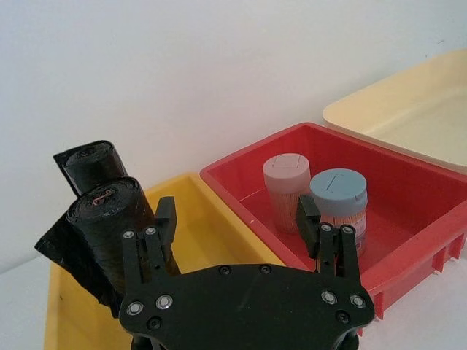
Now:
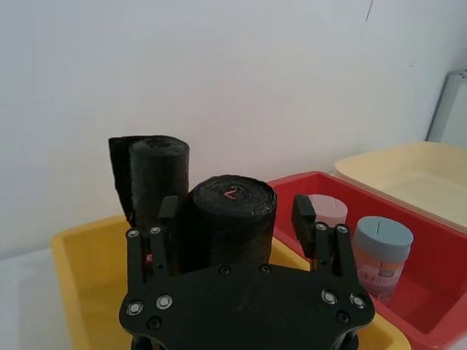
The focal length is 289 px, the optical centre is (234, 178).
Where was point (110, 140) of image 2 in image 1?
[55, 156]
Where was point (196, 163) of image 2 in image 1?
[185, 142]
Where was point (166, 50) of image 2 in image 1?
[117, 47]
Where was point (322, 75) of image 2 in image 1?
[304, 11]
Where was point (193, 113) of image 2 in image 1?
[166, 97]
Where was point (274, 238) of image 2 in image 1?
[230, 208]
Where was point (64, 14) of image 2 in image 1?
[15, 48]
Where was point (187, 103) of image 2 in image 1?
[156, 90]
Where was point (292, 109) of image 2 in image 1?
[275, 60]
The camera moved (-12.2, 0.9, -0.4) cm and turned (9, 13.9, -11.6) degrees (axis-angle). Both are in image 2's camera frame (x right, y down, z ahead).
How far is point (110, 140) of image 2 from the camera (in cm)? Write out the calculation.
In image 1: (55, 156)
Lens distortion: small
Corrected for the turn = (55, 156) rotated by (-9, -13.9, 11.6) degrees = (-53, 151)
Shift in x = -53 − 110 = -163 px
Pixels from centre = -53 − 234 = -287 px
Depth = (focal length × move right − pixels from centre × move ahead) ÷ shift = (289 × (-12.2) − (-287) × (-0.4)) ÷ (-163) = (-3525.8 − 114.8) ÷ (-163) = -3640.6 ÷ (-163) = 22.3 cm
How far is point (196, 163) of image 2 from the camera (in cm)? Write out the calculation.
In image 1: (185, 142)
Lens distortion: small
Corrected for the turn = (185, 142) rotated by (-9, -13.9, 11.6) degrees = (114, 169)
Shift in x = 114 − 196 = -82 px
Pixels from centre = 114 − 234 = -120 px
Depth = (focal length × move right − pixels from centre × move ahead) ÷ shift = (289 × (-12.2) − (-120) × (-0.4)) ÷ (-82) = (-3525.8 − 48) ÷ (-82) = -3573.8 ÷ (-82) = 43.6 cm
